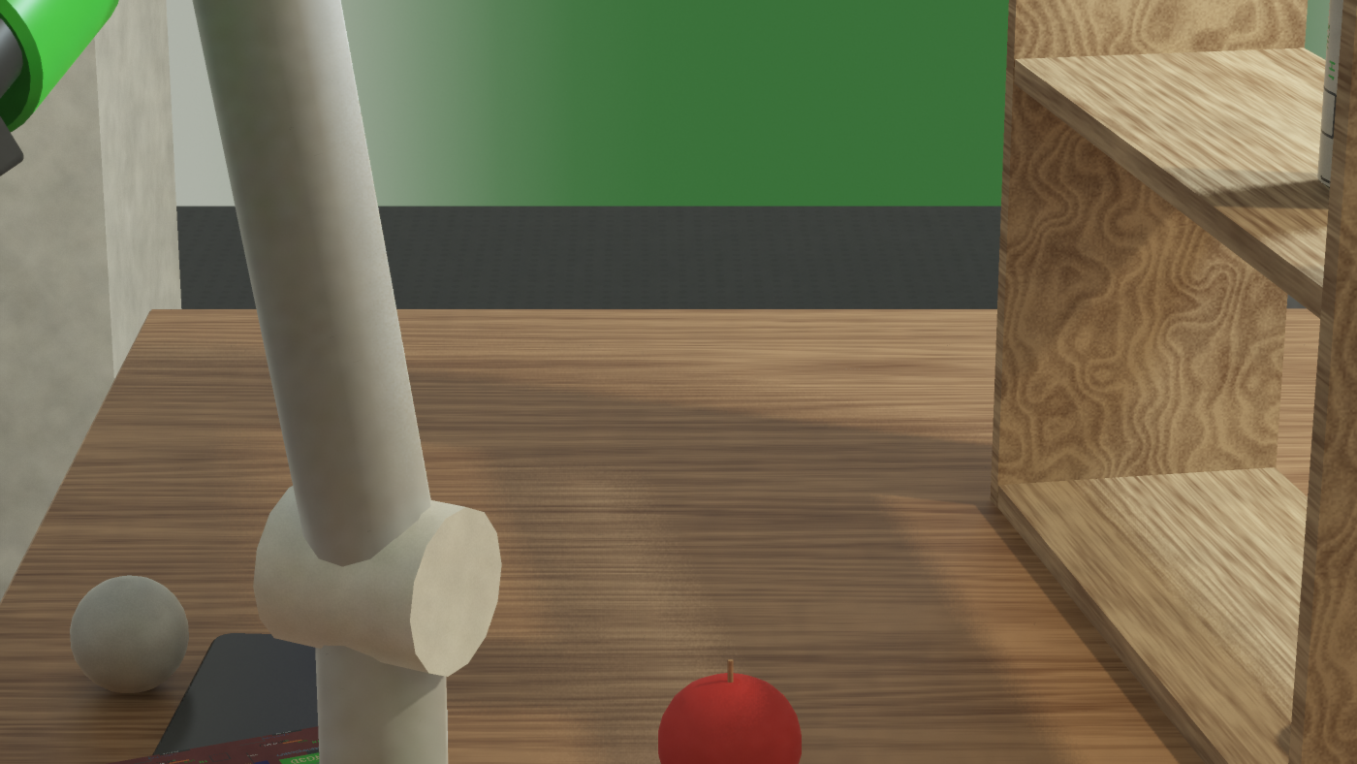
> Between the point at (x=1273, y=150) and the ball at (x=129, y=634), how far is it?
approximately 0.59 metres
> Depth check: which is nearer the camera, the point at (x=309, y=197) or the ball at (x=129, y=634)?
the point at (x=309, y=197)
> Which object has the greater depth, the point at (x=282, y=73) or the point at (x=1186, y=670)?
the point at (x=1186, y=670)
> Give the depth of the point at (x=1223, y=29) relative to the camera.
approximately 1.67 metres
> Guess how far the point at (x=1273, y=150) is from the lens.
approximately 1.47 metres
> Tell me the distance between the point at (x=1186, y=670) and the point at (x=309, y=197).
approximately 0.57 metres
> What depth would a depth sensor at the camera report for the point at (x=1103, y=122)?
approximately 1.52 metres
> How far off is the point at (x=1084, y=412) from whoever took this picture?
approximately 1.73 metres
